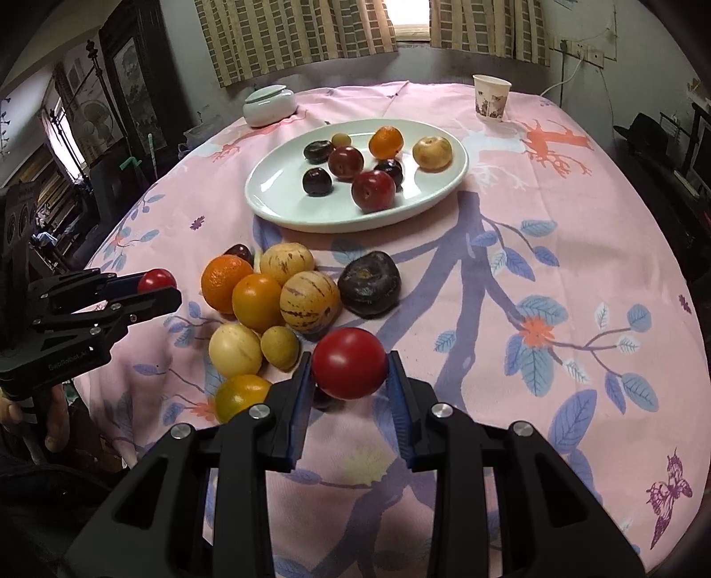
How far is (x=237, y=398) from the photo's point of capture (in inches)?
5.34

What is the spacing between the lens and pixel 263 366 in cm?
17.7

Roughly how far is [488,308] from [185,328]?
250 mm

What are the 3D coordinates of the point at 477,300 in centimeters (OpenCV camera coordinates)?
(9.1, 0.7, 18.2)

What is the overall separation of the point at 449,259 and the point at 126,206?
7.178 ft

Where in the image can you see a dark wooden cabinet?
(128, 90)

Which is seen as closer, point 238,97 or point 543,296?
point 543,296

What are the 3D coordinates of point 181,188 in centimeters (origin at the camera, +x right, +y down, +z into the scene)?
(-31.7, -19.0, 41.2)

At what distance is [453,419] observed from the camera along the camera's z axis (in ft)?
0.23

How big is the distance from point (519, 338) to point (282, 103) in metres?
0.66

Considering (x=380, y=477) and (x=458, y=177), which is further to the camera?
(x=458, y=177)

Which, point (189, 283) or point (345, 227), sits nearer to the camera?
point (345, 227)

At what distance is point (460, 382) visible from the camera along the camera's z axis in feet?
0.49

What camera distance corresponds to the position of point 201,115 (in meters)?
1.27

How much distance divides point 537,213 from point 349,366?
24.4cm

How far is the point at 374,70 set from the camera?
0.92m

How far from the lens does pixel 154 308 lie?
0.461ft

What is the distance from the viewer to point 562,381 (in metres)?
0.13
